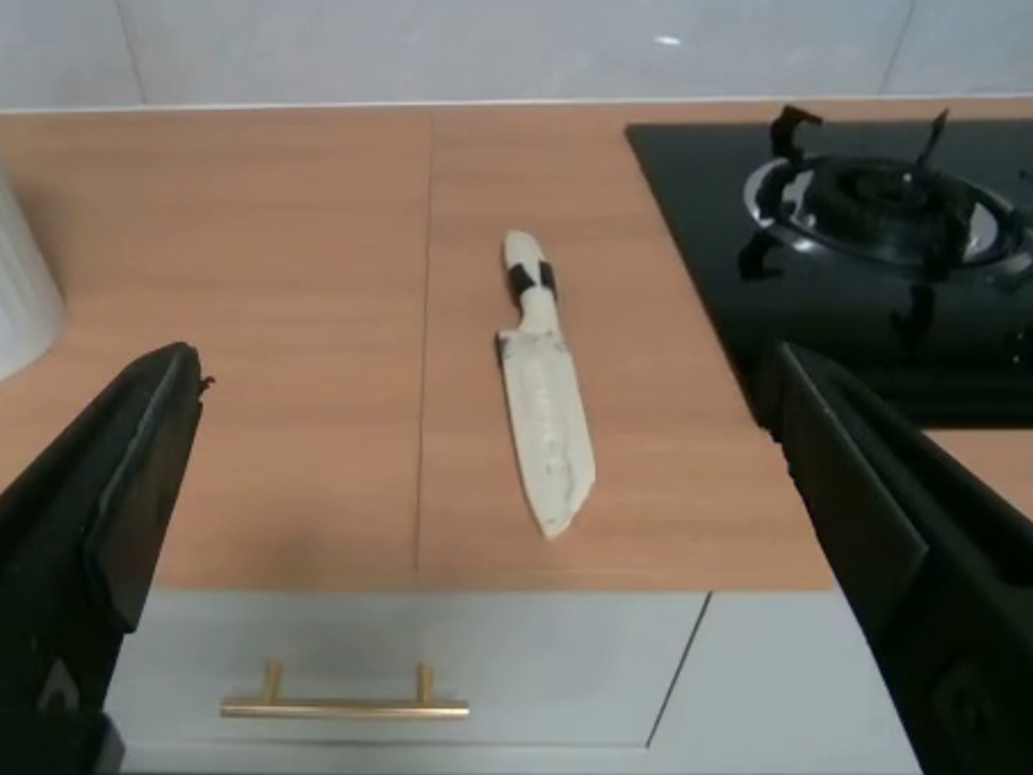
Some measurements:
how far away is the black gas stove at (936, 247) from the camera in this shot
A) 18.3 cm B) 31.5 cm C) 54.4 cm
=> C
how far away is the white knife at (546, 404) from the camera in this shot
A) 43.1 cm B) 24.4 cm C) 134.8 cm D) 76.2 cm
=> A
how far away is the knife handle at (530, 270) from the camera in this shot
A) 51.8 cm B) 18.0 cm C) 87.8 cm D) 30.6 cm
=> A
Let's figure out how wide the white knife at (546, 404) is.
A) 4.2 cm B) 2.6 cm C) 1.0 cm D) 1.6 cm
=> A
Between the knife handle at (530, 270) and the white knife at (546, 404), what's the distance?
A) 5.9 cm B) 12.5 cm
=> B
